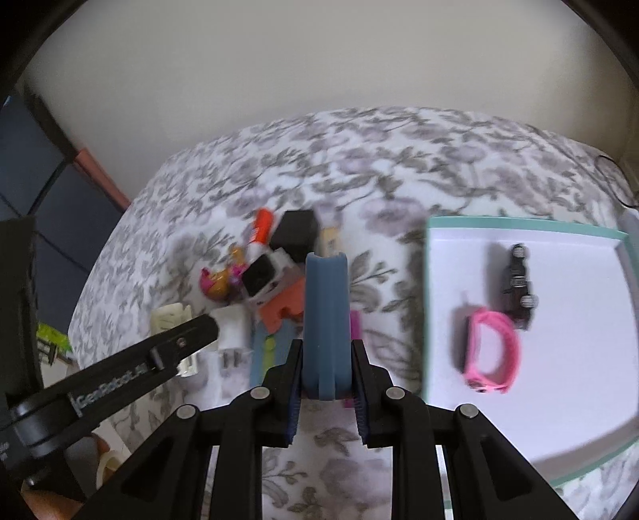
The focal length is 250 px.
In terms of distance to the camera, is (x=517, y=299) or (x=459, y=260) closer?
(x=517, y=299)

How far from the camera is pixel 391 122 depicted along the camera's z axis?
34.3 centimetres

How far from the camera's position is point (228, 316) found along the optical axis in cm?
21.9

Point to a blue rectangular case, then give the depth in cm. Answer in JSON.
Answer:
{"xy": [325, 320], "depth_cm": 9.7}

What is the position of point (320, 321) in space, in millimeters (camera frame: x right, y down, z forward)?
(-1, 15, 97)

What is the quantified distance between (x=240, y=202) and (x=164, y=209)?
0.257m

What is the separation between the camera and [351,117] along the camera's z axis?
38.5 centimetres

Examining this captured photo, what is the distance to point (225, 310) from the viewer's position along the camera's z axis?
22.2 cm

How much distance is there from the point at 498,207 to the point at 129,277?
1.961ft

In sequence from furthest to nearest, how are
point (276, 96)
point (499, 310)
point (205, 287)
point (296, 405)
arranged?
point (276, 96), point (205, 287), point (499, 310), point (296, 405)

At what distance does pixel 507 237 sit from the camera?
19.0cm

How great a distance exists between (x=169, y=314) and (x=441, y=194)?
0.287m

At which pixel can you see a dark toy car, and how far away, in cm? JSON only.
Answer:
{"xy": [517, 285], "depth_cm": 14.6}

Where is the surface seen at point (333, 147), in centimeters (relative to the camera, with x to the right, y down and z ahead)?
(1.4, -20.9, 34.4)

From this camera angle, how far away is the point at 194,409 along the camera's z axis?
65 mm

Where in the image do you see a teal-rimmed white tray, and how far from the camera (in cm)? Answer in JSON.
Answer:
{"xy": [429, 320], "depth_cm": 16.3}

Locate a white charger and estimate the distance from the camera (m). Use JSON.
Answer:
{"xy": [232, 329], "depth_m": 0.212}

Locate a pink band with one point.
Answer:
[493, 355]

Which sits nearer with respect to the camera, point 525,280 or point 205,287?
point 525,280

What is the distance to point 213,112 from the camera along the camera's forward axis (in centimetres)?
51.4

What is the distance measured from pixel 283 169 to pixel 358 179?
13.4cm

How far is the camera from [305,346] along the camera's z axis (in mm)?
97
